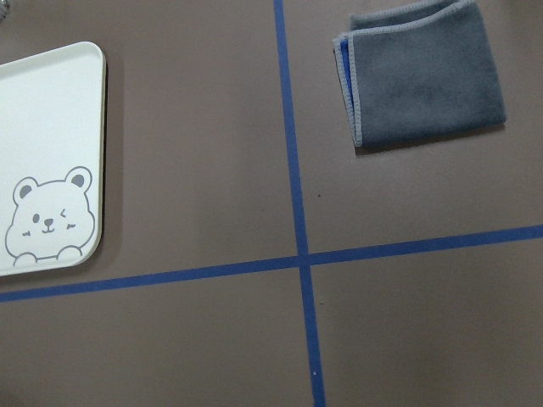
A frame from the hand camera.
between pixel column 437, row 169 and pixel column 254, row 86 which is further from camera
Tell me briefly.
My answer is pixel column 254, row 86.
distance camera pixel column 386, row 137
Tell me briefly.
Depth: 34.1 centimetres.
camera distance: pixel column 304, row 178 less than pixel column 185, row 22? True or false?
true
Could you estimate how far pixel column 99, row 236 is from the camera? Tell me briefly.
Looks like 39.9 centimetres.
